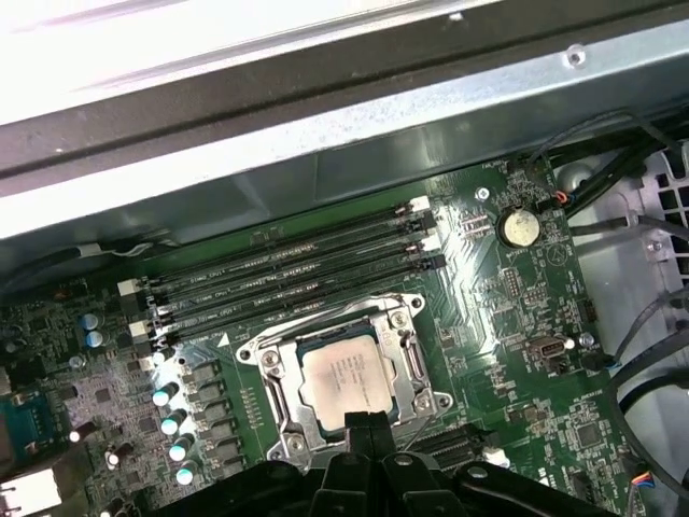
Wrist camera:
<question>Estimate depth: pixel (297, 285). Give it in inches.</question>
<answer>Approximately 8.8 inches.</answer>
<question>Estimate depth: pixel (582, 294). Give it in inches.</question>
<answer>Approximately 9.4 inches.</answer>
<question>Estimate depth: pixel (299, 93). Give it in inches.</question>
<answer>Approximately 3.0 inches.</answer>
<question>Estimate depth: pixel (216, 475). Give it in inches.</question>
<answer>Approximately 8.7 inches.</answer>
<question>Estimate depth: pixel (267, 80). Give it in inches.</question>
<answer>Approximately 3.0 inches.</answer>
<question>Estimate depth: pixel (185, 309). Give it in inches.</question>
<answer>Approximately 8.6 inches.</answer>
